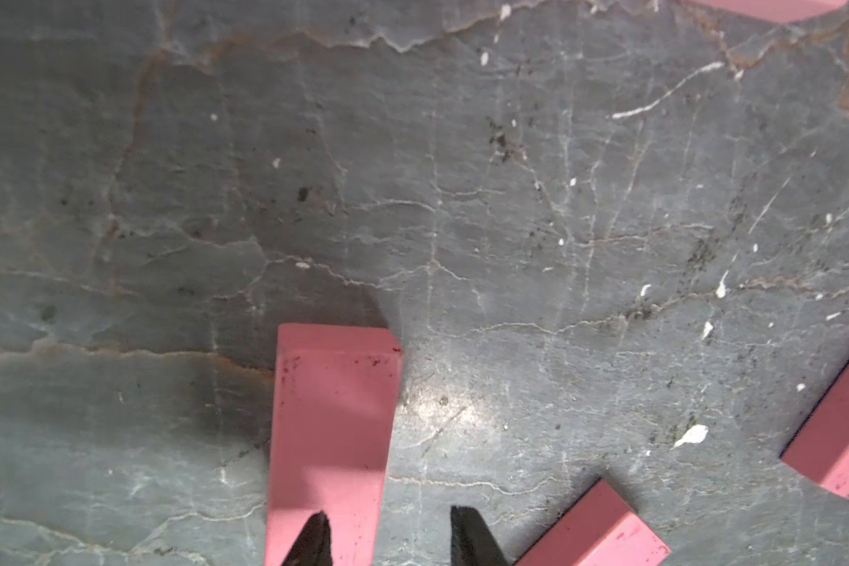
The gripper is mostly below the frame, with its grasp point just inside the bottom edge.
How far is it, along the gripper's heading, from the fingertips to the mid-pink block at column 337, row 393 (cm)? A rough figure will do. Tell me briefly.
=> About 1cm.
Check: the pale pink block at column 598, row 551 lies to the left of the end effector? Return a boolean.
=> false
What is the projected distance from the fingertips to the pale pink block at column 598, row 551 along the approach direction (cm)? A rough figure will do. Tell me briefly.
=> I'd say 2cm.
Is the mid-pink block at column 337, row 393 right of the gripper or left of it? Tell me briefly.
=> Should be left.
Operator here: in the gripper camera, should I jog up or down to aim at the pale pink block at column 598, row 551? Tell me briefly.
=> Should be down.
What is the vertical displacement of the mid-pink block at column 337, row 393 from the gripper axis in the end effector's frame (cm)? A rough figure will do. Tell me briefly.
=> I'd say 3cm up.
